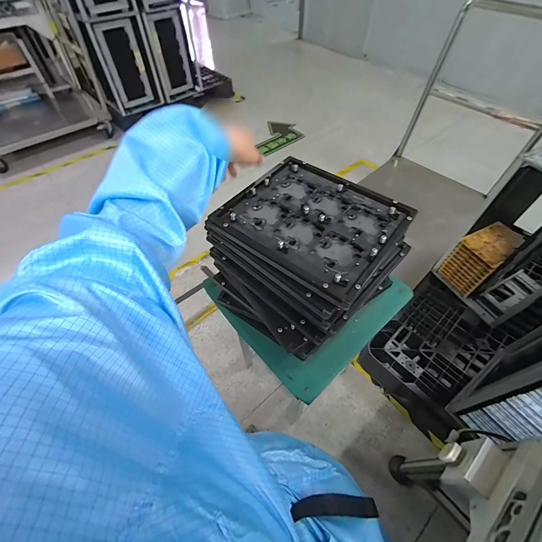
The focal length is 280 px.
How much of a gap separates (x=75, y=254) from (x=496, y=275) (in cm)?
128.5

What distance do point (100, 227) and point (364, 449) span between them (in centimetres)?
107.8

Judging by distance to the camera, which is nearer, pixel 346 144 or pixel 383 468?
pixel 383 468

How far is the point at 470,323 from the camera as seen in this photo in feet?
3.591

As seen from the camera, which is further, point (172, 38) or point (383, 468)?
point (172, 38)

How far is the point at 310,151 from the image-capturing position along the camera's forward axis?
212.6 cm

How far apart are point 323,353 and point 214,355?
0.686 m

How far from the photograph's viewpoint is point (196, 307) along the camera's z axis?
1.298m

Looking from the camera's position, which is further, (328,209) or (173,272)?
(173,272)

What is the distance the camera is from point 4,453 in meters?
0.119

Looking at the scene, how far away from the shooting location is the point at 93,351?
190 mm

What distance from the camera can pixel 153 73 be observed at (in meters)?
2.023

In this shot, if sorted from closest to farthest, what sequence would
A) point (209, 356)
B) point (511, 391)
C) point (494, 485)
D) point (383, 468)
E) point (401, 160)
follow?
point (494, 485)
point (511, 391)
point (383, 468)
point (209, 356)
point (401, 160)

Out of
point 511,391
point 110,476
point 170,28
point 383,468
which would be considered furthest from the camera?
point 170,28

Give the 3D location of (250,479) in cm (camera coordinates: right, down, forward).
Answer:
(-2.1, 20.8, 27.9)

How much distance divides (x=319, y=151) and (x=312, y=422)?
1790mm

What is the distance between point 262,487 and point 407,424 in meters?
0.946

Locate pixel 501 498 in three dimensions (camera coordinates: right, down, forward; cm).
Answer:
(34.4, 34.0, 41.9)

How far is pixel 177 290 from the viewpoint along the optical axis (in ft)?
4.379

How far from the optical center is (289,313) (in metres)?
0.460

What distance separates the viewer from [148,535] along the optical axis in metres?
0.141

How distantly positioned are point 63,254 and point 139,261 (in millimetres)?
62

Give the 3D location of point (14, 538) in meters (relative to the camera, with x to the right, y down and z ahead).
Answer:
(-0.094, 0.098, 0.103)
